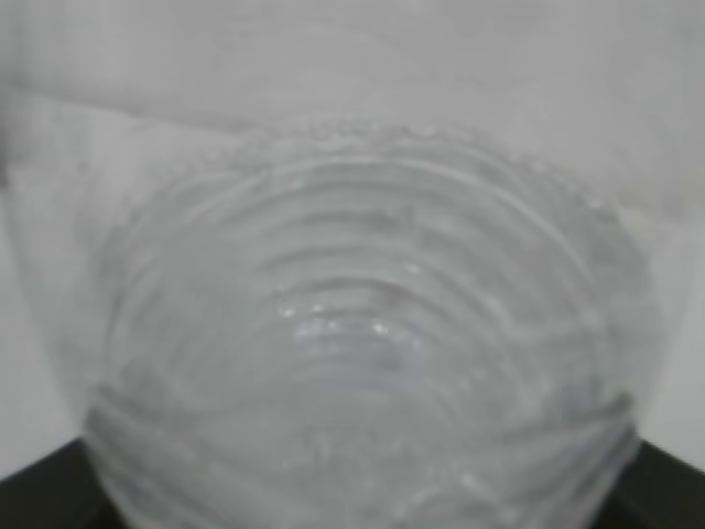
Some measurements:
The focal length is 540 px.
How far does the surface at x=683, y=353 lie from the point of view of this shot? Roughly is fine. Approx. 10 inches.
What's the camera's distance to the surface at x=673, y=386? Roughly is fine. Approx. 9 inches.
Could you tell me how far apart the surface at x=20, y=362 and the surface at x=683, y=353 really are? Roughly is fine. Approx. 13 inches.
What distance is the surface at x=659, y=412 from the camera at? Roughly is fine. Approx. 9 inches.
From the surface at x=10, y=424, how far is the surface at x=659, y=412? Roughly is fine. Approx. 11 inches.
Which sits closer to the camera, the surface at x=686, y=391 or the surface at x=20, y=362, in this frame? The surface at x=686, y=391.
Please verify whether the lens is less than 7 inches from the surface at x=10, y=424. No.
